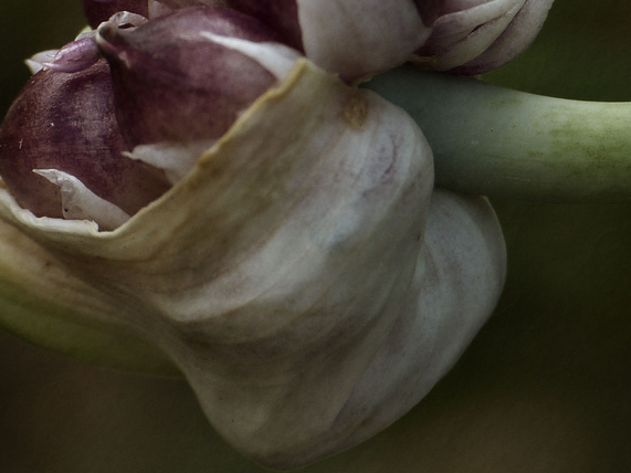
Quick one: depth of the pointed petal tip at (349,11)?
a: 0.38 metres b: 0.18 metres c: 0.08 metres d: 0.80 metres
c: 0.08 metres
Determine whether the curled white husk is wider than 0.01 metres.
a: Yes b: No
a: Yes
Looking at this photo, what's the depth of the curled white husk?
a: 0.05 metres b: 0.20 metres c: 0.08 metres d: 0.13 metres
c: 0.08 metres
